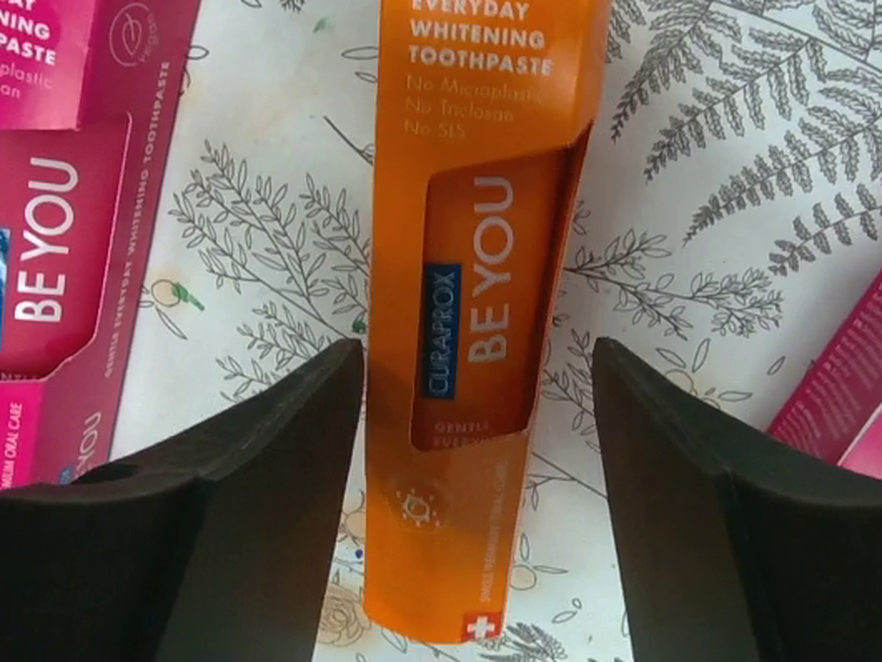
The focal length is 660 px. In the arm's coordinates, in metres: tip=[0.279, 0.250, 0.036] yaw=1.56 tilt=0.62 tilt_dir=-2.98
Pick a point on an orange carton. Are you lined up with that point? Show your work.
Orange carton: pixel (493, 22)
Spot straight below the gripper: (475, 354)
Gap right in the image ~ 0.006 m
Gap up in the image ~ 0.069 m
Image right, in the arm's axes = (cos(yaw), sin(yaw)) = (cos(1.56), sin(1.56)) = (0.011, 1.000)
Image up, in the arm's axes = (-sin(yaw), cos(yaw)) = (-1.000, 0.011)
Move = gap right * image right + gap up * image up = 0.006 * (0.011, 1.000) + 0.069 * (-1.000, 0.011) = (-0.069, 0.007) m
Target = tip + move = (0.279, 0.250) + (-0.069, 0.007) = (0.210, 0.257) m
Length of the move = sqrt((-0.069)**2 + 0.007**2) = 0.069 m
Lined up (within 0.02 m)? 0.069 >= 0.02, so no
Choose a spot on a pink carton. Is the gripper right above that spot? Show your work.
Pink carton: pixel (69, 25)
Spot straight below the gripper: (475, 354)
Gap right in the image ~ -0.078 m
Gap up in the image ~ 0.070 m
Image right, in the arm's axes = (cos(yaw), sin(yaw)) = (cos(1.56), sin(1.56)) = (0.011, 1.000)
Image up, in the arm's axes = (-sin(yaw), cos(yaw)) = (-1.000, 0.011)
Move = gap right * image right + gap up * image up = -0.078 * (0.011, 1.000) + 0.070 * (-1.000, 0.011) = (-0.071, -0.077) m
Target = tip + move = (0.279, 0.250) + (-0.071, -0.077) = (0.208, 0.173) m
Length of the move = sqrt((-0.071)**2 + (-0.077)**2) = 0.105 m
Lined up (within 0.02 m)? 0.105 >= 0.02, so no
